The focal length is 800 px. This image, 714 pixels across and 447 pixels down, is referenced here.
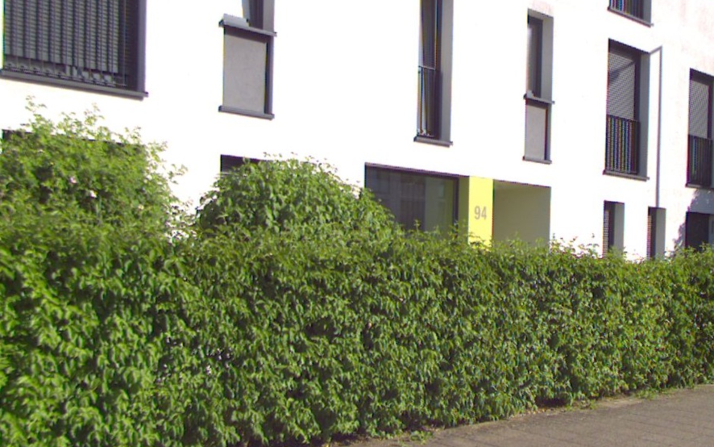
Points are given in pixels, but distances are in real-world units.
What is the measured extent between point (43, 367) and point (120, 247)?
2.58 feet

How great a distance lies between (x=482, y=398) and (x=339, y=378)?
1610mm

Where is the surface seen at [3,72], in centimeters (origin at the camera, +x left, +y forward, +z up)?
(339, 789, 139)

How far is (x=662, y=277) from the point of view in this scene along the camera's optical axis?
8.68 m

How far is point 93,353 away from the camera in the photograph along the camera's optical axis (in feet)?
15.2

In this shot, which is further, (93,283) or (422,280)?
(422,280)

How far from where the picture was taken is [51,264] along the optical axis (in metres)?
4.53

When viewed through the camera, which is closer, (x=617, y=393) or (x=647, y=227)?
(x=617, y=393)

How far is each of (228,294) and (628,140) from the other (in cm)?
1176

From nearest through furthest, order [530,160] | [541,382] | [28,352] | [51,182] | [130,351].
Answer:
[28,352], [130,351], [51,182], [541,382], [530,160]

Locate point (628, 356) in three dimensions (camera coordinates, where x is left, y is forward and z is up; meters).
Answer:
(-2.88, 8.34, -1.35)

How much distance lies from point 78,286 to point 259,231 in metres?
1.31

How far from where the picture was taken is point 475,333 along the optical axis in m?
6.70

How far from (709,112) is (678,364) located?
32.1 ft

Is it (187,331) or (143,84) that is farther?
(143,84)

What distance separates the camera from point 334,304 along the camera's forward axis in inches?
226

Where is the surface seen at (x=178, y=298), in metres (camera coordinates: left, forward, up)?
(1.11, 5.00, -0.45)

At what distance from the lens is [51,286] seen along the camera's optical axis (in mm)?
4519

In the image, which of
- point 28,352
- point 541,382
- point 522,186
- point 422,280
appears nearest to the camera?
point 28,352

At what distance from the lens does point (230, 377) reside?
17.4 feet

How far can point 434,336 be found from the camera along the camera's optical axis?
6.35m

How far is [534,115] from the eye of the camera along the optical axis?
13189 millimetres

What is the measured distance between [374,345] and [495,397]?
1.47m
